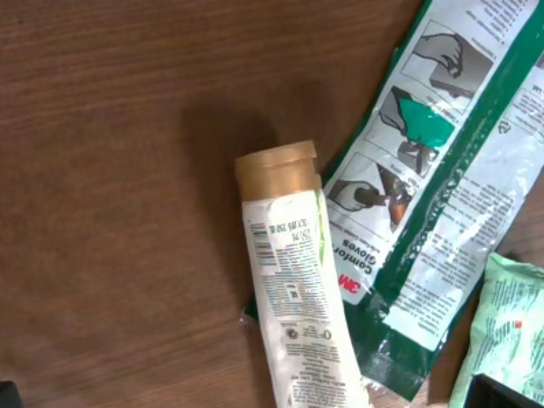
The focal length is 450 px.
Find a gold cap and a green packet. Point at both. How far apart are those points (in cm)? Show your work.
Gold cap: pixel (277, 170), depth ≈ 24.0 cm
Green packet: pixel (529, 329), depth ≈ 29.3 cm
Gap in the image plane ≈ 19.6 cm
Depth gap = 29.3 - 24.0 = 5.3 cm
Straight-line distance = √(gap in the image plane² + depth gap²) = √(19.6² + 5.3²) = 20.3 cm
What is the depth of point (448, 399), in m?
0.325
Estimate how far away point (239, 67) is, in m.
0.278
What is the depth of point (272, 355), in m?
0.282
